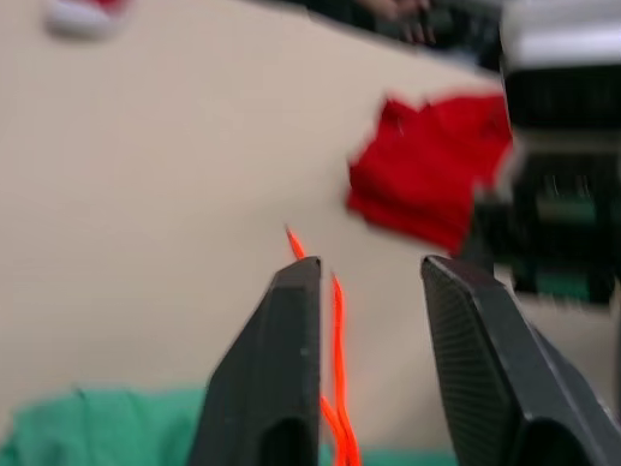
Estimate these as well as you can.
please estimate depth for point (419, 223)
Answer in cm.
37
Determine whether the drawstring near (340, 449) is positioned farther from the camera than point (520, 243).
Yes.
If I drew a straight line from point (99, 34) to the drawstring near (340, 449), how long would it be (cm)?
49
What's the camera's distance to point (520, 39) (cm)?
15
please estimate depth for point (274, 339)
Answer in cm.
7
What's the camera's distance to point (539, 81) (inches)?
6
